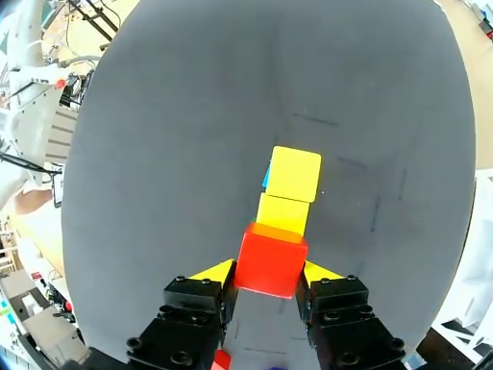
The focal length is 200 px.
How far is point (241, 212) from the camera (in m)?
0.208
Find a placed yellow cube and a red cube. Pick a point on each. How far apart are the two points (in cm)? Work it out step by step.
Placed yellow cube: pixel (293, 168), depth: about 12.1 cm
Red cube: pixel (272, 253), depth: about 8.9 cm
Gap across the image: about 4.3 cm
Depth gap = 12.1 - 8.9 = 3.2 cm
Straight-line distance = sqrt(gap across the image^2 + depth gap^2) = sqrt(4.3^2 + 3.2^2) = 5.4 cm
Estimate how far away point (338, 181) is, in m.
0.210
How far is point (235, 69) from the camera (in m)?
0.205
